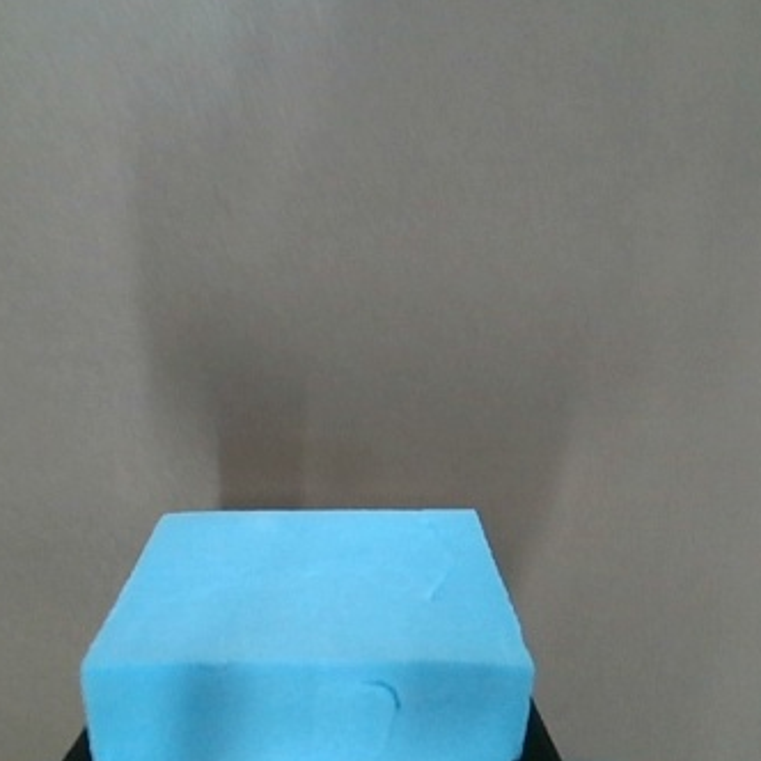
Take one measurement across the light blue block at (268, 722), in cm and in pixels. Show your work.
Real span: about 5.7 cm
Endpoints: (88, 722), (523, 722)
Span in pixels = 523 - 88 = 435 px
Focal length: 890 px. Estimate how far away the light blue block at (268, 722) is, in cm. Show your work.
Distance from the camera = focal length * real span / span in pixels = 890 * 5.7 / 435 = 11.7 cm
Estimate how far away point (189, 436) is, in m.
0.20
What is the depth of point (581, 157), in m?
0.19
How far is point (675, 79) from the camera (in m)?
0.19
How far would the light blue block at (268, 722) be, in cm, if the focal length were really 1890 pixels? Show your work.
Distance from the camera = focal length * real span / span in pixels = 1890 * 5.7 / 435 = 24.8 cm
